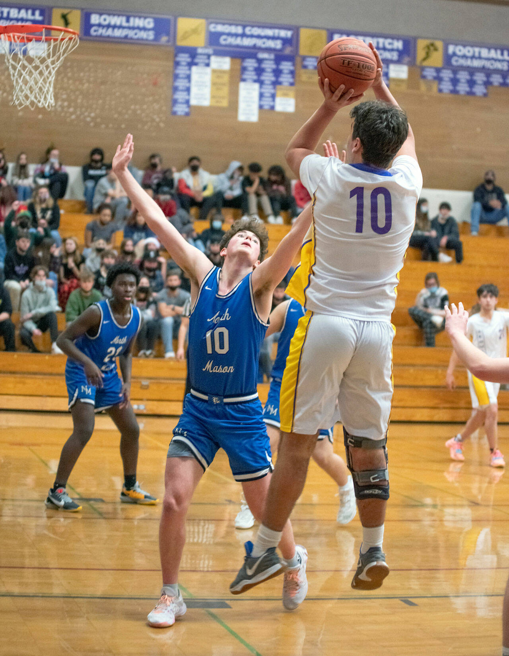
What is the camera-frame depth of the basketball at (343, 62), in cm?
325.2
